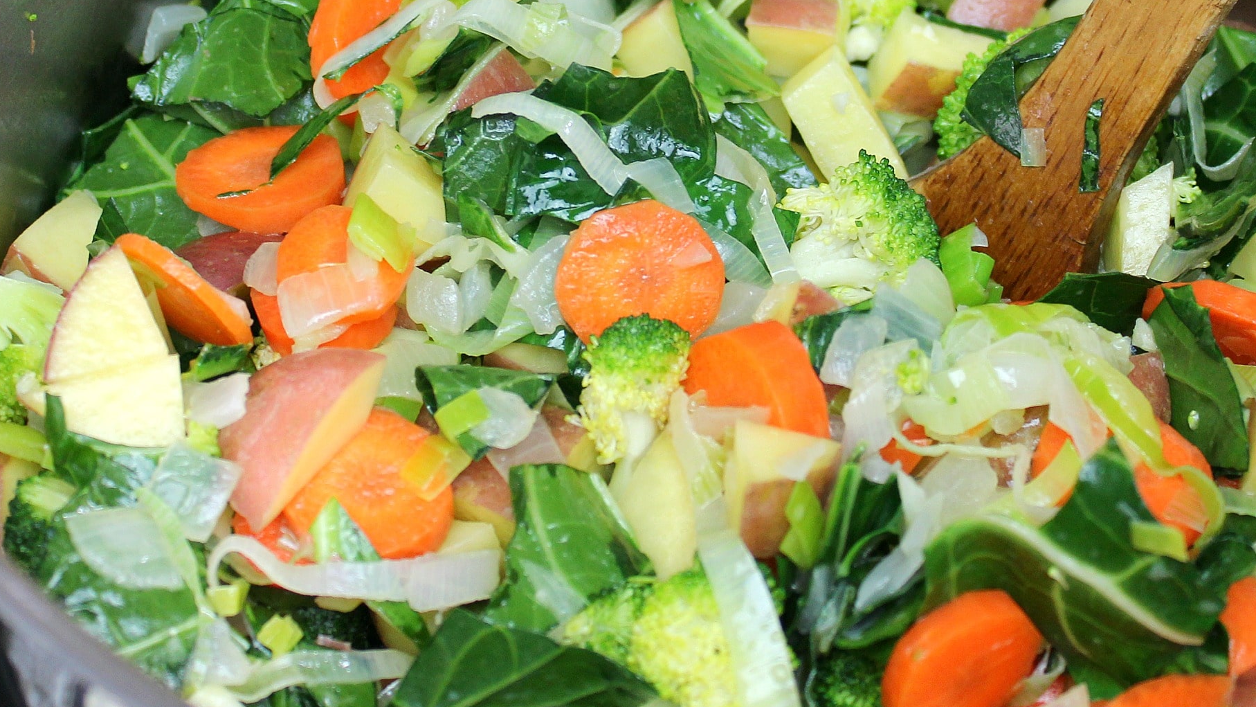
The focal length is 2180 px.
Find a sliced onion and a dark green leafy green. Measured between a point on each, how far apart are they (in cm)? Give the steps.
Sliced onion: pixel (370, 575), depth ≈ 30.9 cm
Dark green leafy green: pixel (1091, 575), depth ≈ 29.1 cm
Difference across the image ≈ 9.8 cm
Depth difference = 30.9 - 29.1 = 1.8 cm
Straight-line distance = sqrt(difference across the image^2 + depth difference^2) = sqrt(9.8^2 + 1.8^2) = 10.0 cm
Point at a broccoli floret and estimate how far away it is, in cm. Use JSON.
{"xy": [861, 227], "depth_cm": 34.9}
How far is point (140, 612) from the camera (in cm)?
29.8
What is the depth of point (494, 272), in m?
0.351
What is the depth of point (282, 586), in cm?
30.9
